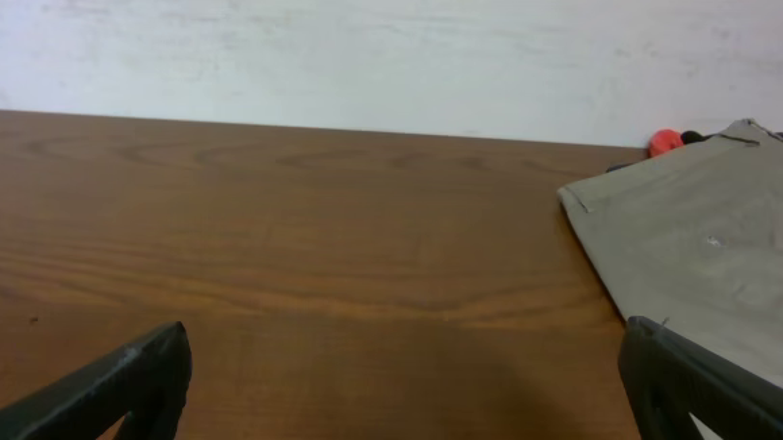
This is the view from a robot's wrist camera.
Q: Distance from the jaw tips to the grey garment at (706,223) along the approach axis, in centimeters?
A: 27.3 cm
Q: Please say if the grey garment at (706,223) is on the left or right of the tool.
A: right
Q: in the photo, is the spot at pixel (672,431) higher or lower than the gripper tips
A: lower
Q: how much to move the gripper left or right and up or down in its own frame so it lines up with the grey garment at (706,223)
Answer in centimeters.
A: right by 27.1 cm; down by 11.3 cm
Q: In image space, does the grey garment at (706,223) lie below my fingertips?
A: no
